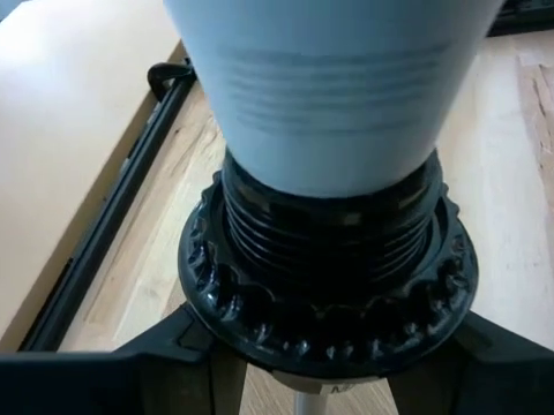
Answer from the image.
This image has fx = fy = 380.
[INFO] depth reading for the spot at (394, 265): 6.4 centimetres
[INFO] the spot at (152, 383)/the black threaded socket at pixel (326, 271) farther from lens: the black threaded socket at pixel (326, 271)
[INFO] true distance the spot at (541, 212) to the spot at (23, 29): 122.9 centimetres
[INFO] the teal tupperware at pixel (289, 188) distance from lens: teal tupperware not visible
